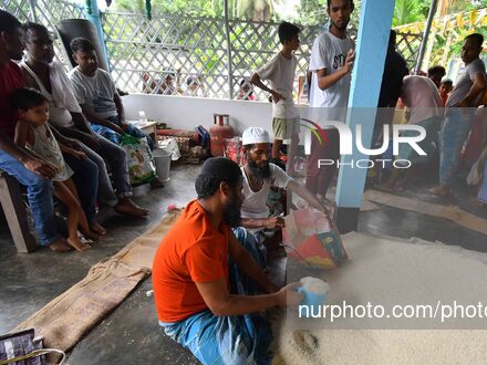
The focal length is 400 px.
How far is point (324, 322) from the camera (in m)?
1.76
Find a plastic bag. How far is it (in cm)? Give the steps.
Pixel: (312, 239)
Edge pixels: (286, 217), (340, 262)
Size in the image = sqrt((340 - 286)**2 + (262 - 217)**2) = 70 px
Real size ~ 35.6 cm
Depth = focal length * real size / size in the image = 400 * 35.6 / 70 = 203.4 cm
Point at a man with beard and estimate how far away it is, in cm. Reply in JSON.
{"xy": [217, 281], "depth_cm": 149.3}
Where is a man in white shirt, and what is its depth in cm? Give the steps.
Pixel: (78, 128)
Edge pixels: (24, 24), (128, 215)
Size in the image = sqrt((128 - 24)**2 + (215 - 24)**2) = 217 px
Real size ~ 148.5 cm
Depth = focal length * real size / size in the image = 400 * 148.5 / 217 = 273.7 cm
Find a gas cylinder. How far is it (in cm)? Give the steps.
Pixel: (220, 134)
Edge pixels: (215, 156), (224, 114)
Size in the image = sqrt((224 - 215)**2 + (156 - 114)**2) = 43 px
Real size ~ 48.8 cm
Depth = focal length * real size / size in the image = 400 * 48.8 / 43 = 454.0 cm
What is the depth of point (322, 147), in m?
1.91
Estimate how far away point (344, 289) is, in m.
1.89
